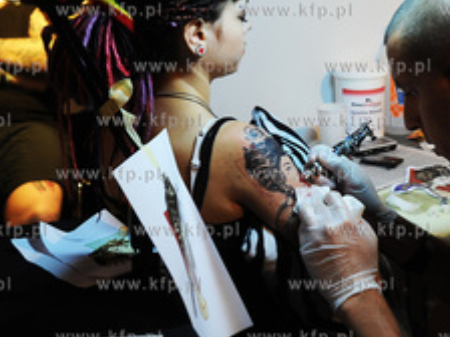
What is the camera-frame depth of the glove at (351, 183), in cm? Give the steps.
Edge pixels: (312, 148), (394, 218)
Actual span across the line of sight ≈ 14.7 cm
Span in pixels = √((394 − 312)² + (218 − 148)²) = 108 px
Focal length ≈ 980 px
Distance from the camera = focal length × actual span / span in pixels = 980 × 14.7 / 108 = 133.4 cm
